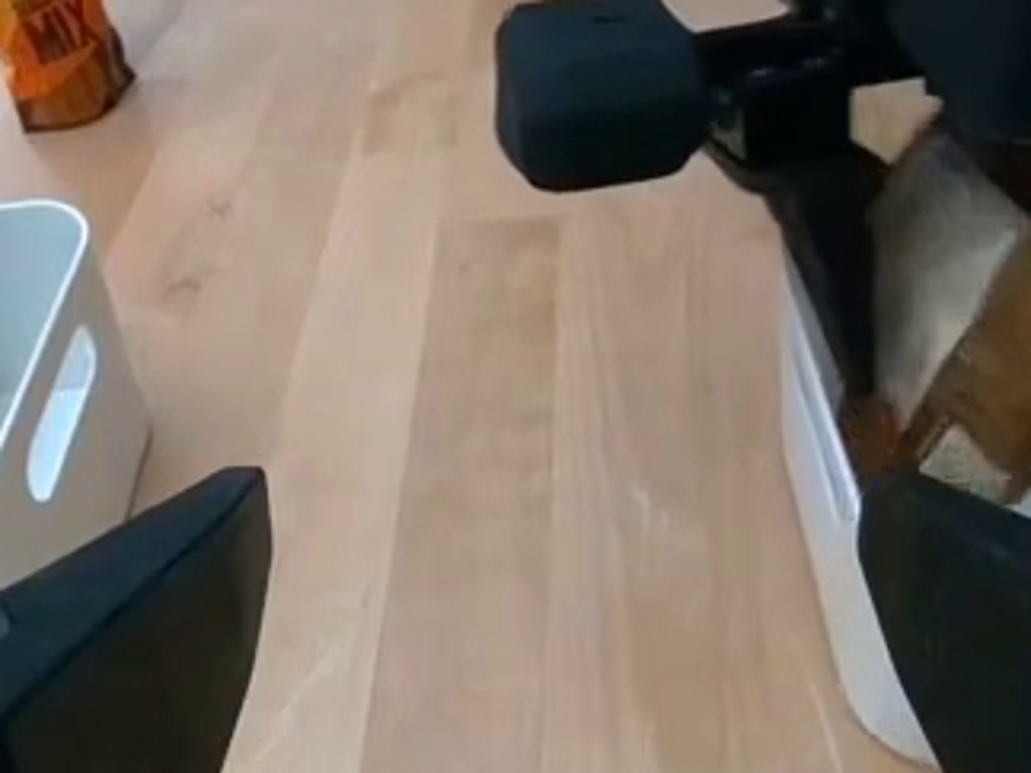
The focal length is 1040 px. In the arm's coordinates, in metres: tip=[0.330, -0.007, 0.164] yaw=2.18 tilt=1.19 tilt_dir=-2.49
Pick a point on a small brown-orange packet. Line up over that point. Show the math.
Small brown-orange packet: pixel (1023, 340)
Spot straight below the gripper: below the image
Offset right in the image ≈ 0.096 m
Offset up in the image ≈ 0.087 m
Image right, in the arm's axes = (cos(yaw), sin(yaw)) = (cos(2.18), sin(2.18)) = (-0.572, 0.820)
Image up, in the arm's axes = (-sin(yaw), cos(yaw)) = (-0.820, -0.572)
Move = offset right × image right + offset up × image up = 0.096 × (-0.572, 0.820) + 0.087 × (-0.820, -0.572) = (-0.126, 0.029) m
Target = tip + move = (0.330, -0.007) + (-0.126, 0.029) = (0.204, 0.022) m
Distance to move = √((-0.126)² + 0.029²) = 0.129 m
Lined up already (within 0.02 m)? 0.129 ≥ 0.02, so no
